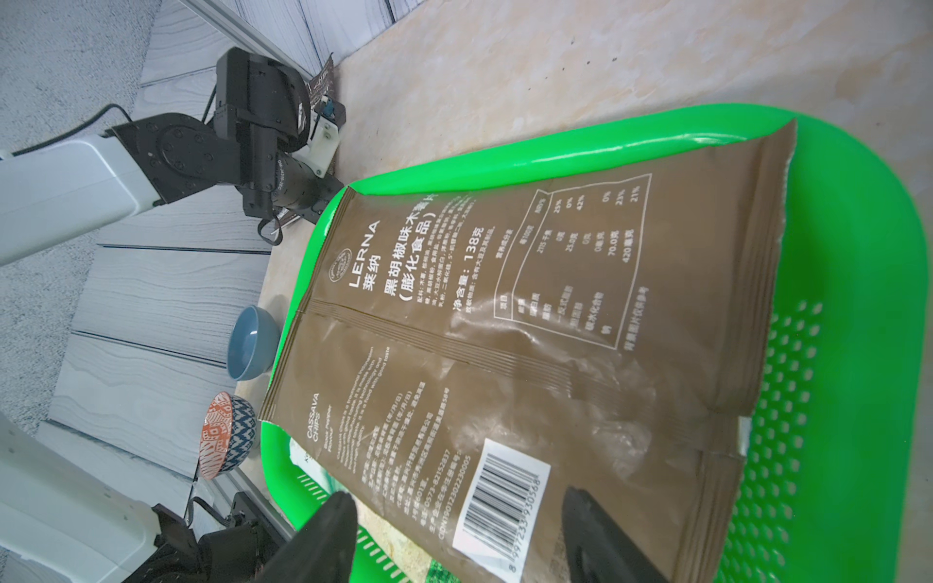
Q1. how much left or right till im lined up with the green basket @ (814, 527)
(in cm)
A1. 10.6 right

